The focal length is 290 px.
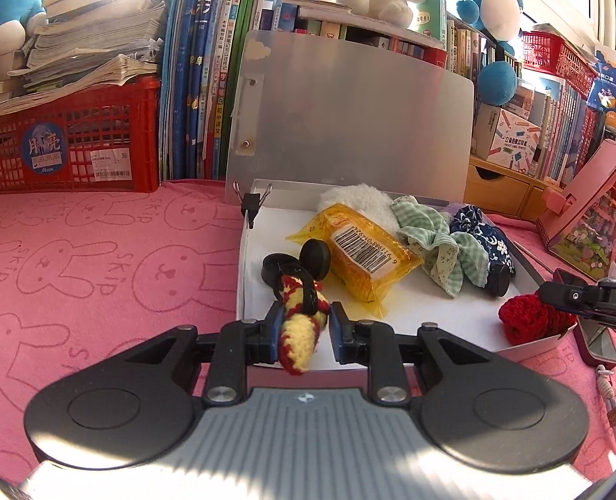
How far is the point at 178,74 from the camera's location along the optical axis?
0.272m

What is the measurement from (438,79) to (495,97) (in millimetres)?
131

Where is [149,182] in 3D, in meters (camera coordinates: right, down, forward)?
(-0.198, -0.074, 0.317)

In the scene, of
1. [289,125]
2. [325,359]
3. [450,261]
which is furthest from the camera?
[289,125]

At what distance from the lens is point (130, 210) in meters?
0.280

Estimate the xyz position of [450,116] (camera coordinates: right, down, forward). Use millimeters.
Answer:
(197, -173, 335)

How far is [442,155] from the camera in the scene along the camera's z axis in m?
0.350

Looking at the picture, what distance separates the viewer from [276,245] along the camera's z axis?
0.836ft

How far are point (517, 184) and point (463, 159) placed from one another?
0.178m

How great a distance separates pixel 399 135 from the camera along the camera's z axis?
341mm

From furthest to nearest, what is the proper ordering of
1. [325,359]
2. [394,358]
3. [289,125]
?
[289,125] → [325,359] → [394,358]

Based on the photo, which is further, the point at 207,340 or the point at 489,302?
the point at 489,302

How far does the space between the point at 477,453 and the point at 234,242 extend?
25.1 centimetres

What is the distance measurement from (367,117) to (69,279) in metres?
0.365

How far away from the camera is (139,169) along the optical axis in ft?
1.001

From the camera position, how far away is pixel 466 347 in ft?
0.255

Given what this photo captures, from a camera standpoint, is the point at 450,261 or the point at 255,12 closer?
the point at 450,261

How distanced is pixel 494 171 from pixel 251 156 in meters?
0.392

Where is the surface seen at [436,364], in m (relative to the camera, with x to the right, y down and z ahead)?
(0.037, 0.035, 0.071)

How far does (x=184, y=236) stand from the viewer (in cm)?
25.8

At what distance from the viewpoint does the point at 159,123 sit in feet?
0.965

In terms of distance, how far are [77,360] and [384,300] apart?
9.17 inches
